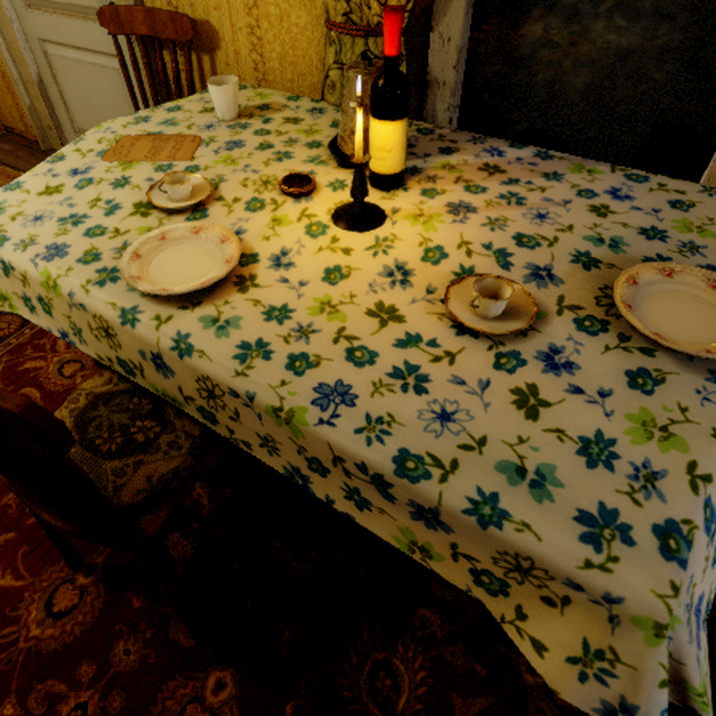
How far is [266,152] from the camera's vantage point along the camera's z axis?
1.67 meters

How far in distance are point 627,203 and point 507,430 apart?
89 cm

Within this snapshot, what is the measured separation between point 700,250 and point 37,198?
1857 millimetres

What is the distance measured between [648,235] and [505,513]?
0.90 meters

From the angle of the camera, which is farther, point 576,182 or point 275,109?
point 275,109

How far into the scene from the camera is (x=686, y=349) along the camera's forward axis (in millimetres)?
1042

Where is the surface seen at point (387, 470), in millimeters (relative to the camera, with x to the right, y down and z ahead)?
(49, 194, 927)

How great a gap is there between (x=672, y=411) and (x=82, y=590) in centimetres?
166

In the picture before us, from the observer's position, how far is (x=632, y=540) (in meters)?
0.83

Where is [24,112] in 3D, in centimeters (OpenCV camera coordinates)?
(-238, -175, 336)

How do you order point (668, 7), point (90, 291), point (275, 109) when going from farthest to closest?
point (275, 109) → point (668, 7) → point (90, 291)

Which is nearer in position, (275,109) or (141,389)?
(141,389)

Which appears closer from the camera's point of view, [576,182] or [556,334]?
[556,334]

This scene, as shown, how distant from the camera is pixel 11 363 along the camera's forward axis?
7.14 ft

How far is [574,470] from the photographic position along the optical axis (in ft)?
2.96

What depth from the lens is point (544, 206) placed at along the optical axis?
1437mm

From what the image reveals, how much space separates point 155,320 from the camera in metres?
1.13

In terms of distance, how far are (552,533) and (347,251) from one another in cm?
79

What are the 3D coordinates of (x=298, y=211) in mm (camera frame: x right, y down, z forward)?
(-174, -423, 1426)

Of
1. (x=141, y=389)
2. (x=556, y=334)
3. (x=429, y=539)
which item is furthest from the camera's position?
(x=141, y=389)

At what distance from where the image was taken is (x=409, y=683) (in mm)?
1459

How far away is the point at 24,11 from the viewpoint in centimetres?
282

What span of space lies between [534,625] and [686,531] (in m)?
0.28
